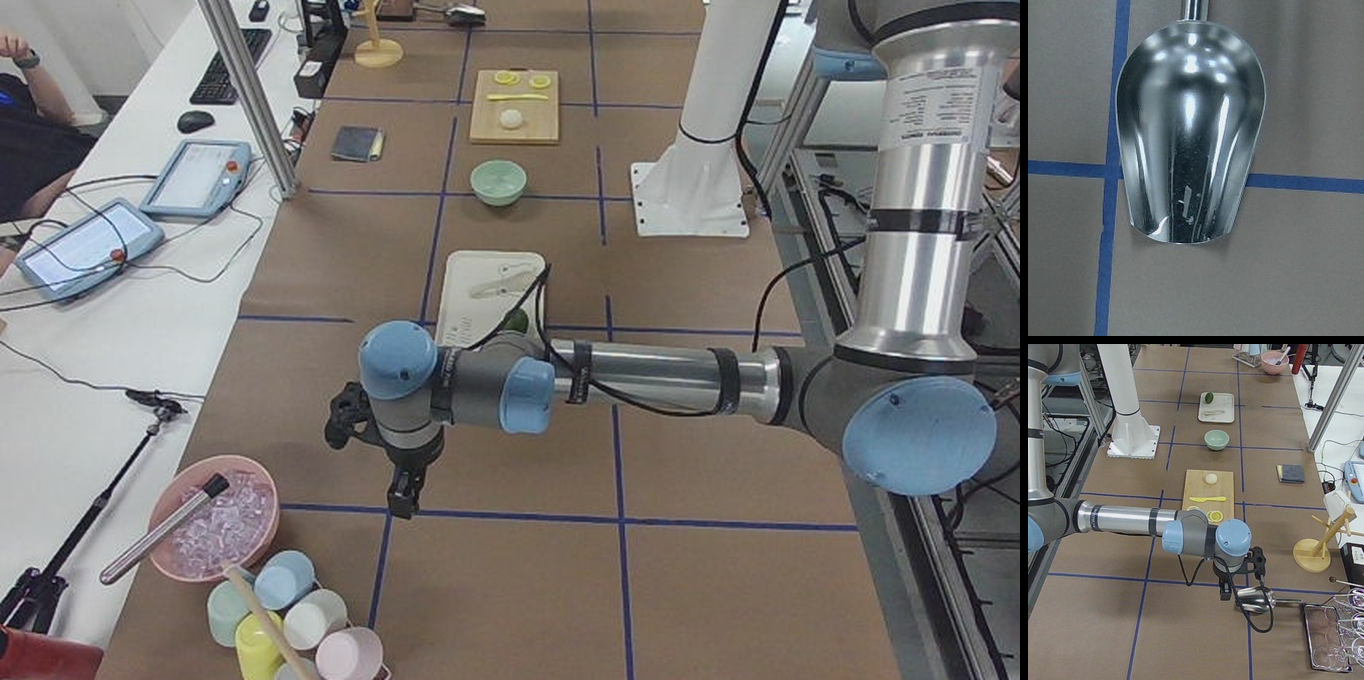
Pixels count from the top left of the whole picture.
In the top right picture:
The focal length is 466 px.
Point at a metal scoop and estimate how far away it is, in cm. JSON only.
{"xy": [1189, 130], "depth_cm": 30.8}
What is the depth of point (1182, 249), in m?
0.343
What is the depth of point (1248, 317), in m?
0.341
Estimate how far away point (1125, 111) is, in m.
0.312
